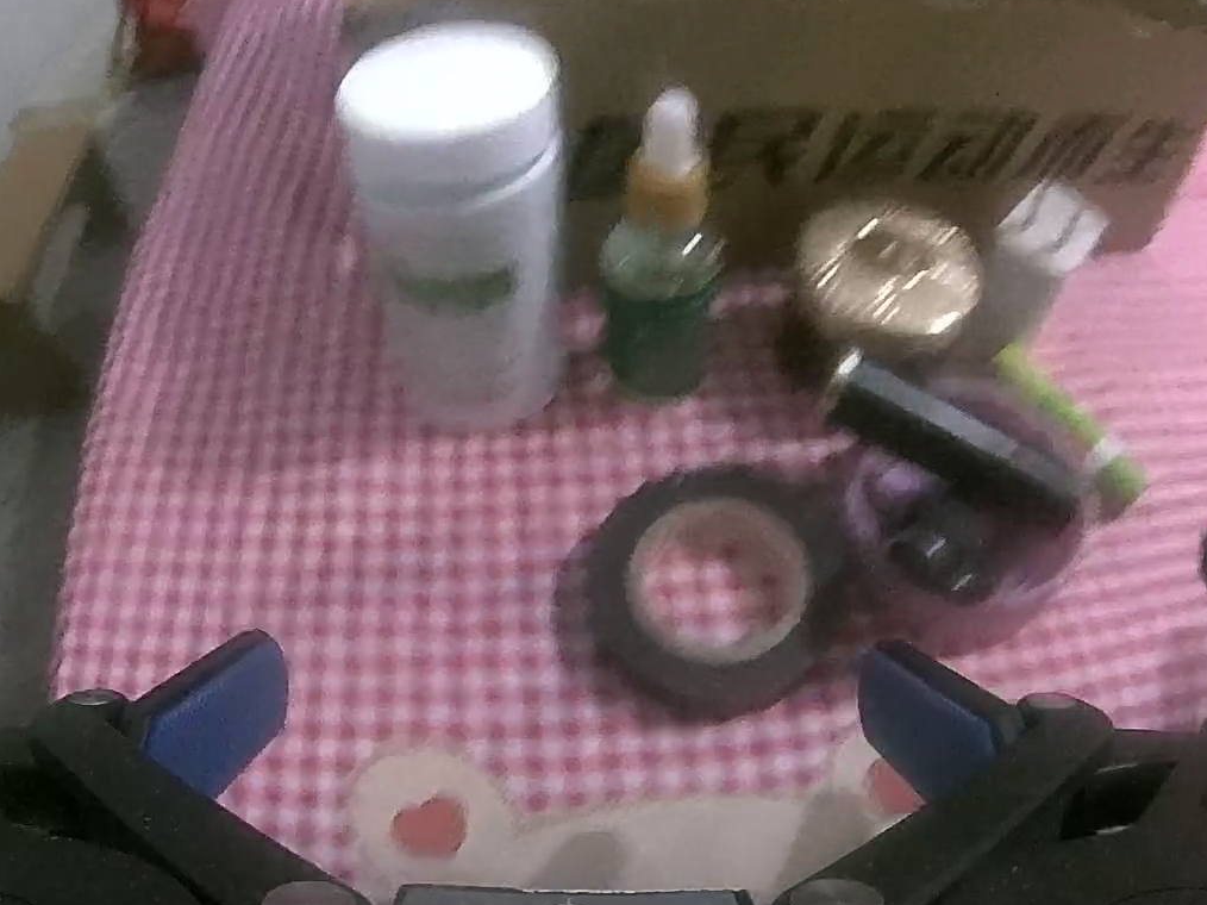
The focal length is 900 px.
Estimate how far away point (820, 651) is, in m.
0.209
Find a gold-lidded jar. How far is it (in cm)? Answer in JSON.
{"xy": [889, 272], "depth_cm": 24.4}
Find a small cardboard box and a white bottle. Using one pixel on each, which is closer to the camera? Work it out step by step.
Small cardboard box: pixel (18, 284), depth ≈ 71.4 cm
White bottle: pixel (458, 212), depth ≈ 19.7 cm
Depths: 19.7 < 71.4
Answer: white bottle
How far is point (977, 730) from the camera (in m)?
0.095
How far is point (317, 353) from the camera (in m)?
0.282
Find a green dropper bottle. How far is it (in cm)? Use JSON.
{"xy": [661, 289], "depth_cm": 23.1}
